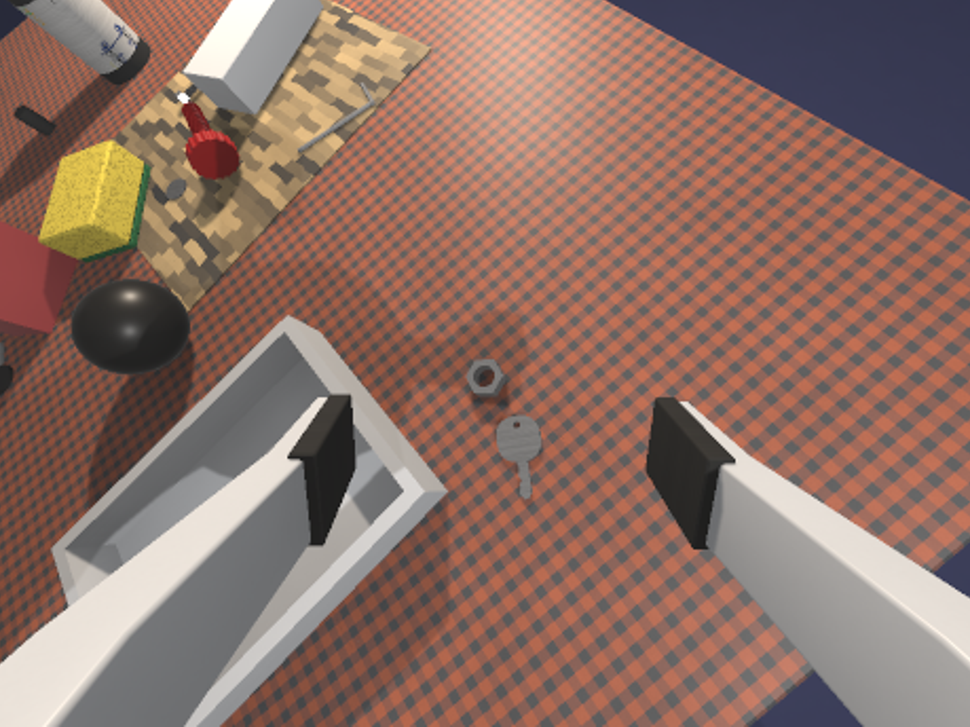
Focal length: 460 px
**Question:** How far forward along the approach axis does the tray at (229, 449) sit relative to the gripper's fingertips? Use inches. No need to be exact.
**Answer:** Around 6 in to go.

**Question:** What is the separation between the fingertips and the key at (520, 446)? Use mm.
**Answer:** My estimate: 116 mm.

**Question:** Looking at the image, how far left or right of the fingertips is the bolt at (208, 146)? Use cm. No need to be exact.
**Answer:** 22 cm left or so.

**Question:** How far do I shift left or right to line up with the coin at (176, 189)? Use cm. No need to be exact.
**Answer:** Roughly 27 cm left for the coin at (176, 189).

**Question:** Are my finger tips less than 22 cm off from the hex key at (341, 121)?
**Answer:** Nope.

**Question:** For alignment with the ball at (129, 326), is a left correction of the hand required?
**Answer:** Yep.

